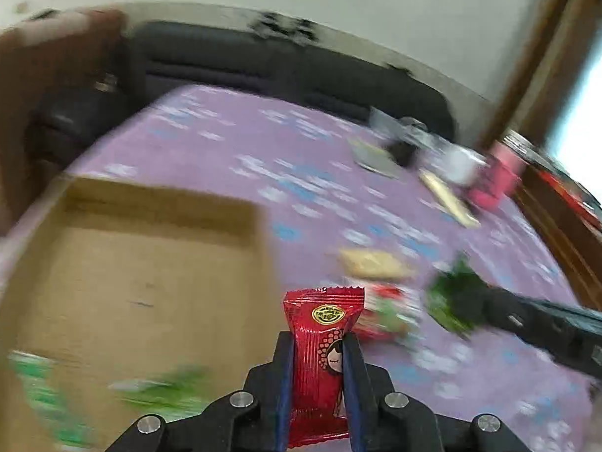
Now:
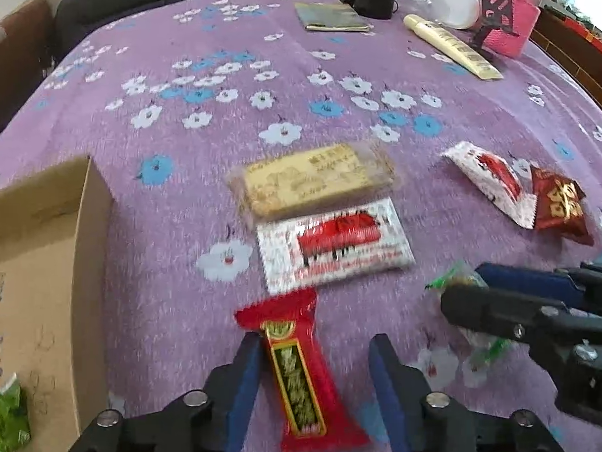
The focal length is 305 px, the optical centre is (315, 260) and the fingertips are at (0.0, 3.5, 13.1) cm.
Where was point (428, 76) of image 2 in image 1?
[432, 220]
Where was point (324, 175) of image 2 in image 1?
[381, 265]
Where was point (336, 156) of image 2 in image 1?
[386, 257]
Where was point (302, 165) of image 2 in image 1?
[372, 258]
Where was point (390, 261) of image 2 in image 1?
[406, 312]
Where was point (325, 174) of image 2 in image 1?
[382, 265]
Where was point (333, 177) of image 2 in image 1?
[386, 267]
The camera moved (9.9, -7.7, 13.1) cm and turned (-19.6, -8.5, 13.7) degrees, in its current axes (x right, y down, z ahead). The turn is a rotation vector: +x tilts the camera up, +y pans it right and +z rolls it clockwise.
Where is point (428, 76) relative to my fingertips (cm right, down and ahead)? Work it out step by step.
Same point in image 1: (432, 220)
Lens distortion: too large to triangulate
Estimated depth: about 24.3 cm
Right of the camera: about 11.1 cm
Down from the camera: about -18.0 cm
From the fingertips = (right, down, depth) - fingertips = (11.1, -18.0, 24.3) - (0.0, 3.5, 13.1) = (11.1, -21.5, 11.2) cm
Between the fingers? no
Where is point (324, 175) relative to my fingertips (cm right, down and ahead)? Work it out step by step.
Same point in image 1: (381, 265)
Lens distortion: small
Corrected for the turn = (381, 265) rotated by (19.6, 8.5, -13.7) degrees = (422, 131)
Shift in x = 422 - 324 = 98 px
Pixels from centre = 422 - 315 = 107 px
Depth = (focal length * move right - pixels from centre * move ahead) / shift = (305 * 9.9 - 107 * 13.1) / 98 = (3019.5 - 1401.7) / 98 = 1617.8 / 98 = 16.5 cm
Right of the camera: about 0.5 cm
Down from the camera: about -4.8 cm
From the fingertips = (right, down, depth) - fingertips = (0.5, -4.8, 16.5) - (0.0, 3.5, 13.1) = (0.5, -8.3, 3.4) cm
Between the fingers? no
